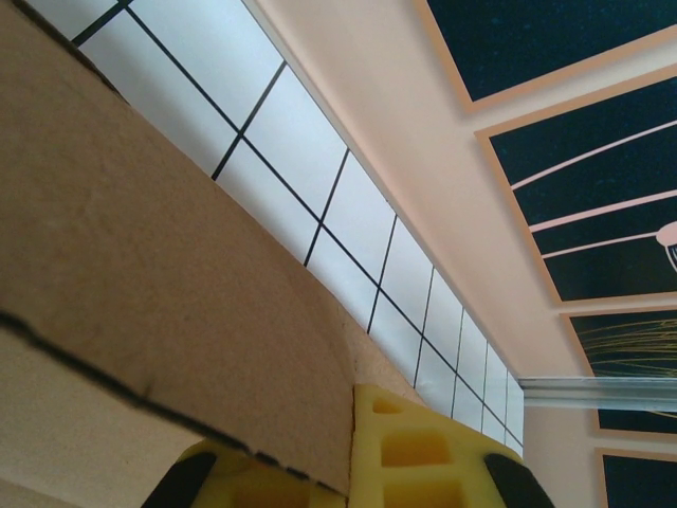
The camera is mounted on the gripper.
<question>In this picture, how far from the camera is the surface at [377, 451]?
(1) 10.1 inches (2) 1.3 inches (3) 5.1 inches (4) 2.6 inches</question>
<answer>4</answer>
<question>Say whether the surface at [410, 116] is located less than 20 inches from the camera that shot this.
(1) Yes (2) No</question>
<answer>1</answer>
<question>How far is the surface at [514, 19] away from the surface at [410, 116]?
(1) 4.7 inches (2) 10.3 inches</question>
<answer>1</answer>
